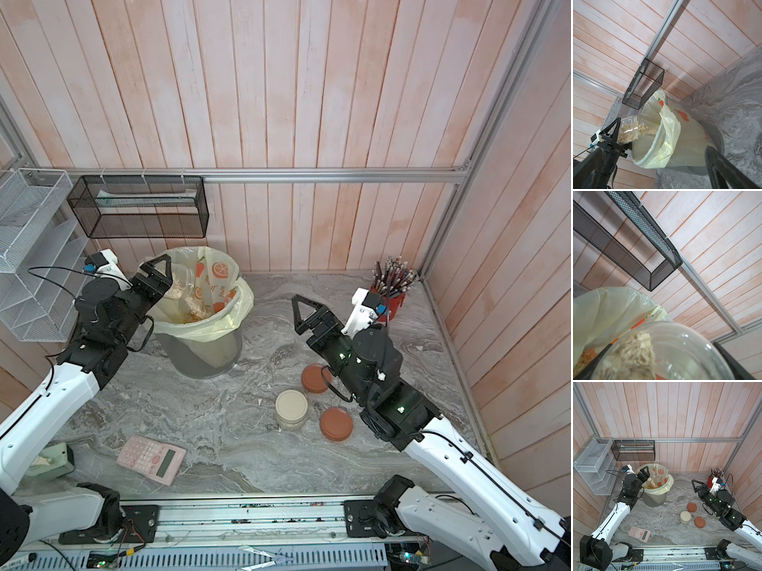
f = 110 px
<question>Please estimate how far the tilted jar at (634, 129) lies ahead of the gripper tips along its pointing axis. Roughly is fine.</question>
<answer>roughly 20 cm</answer>
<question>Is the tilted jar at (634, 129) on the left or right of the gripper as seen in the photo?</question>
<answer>left</answer>
